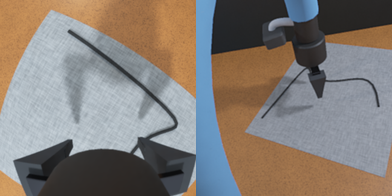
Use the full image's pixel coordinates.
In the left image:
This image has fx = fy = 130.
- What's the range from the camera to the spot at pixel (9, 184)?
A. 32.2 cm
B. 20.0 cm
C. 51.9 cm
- B. 20.0 cm
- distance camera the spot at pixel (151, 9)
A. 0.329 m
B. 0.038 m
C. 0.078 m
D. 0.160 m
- D. 0.160 m
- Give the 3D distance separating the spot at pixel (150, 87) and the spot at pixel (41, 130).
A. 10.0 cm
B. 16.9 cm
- B. 16.9 cm
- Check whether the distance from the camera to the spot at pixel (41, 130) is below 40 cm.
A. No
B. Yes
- B. Yes
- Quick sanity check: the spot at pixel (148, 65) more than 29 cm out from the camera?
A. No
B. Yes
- A. No
